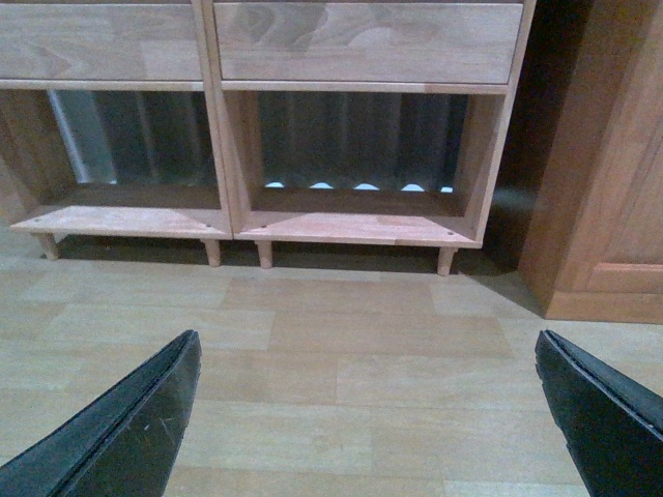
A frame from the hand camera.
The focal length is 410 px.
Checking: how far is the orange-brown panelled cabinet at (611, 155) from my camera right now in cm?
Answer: 73.6
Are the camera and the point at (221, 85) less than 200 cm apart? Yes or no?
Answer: Yes
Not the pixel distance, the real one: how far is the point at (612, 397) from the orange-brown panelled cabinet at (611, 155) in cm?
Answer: 82.5
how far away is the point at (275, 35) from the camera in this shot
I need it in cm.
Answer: 78.3
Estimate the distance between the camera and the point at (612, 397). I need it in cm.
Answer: 7.6
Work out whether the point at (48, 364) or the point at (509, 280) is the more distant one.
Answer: point at (509, 280)
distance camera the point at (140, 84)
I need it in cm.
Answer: 84.6
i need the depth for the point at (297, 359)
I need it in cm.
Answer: 81.0
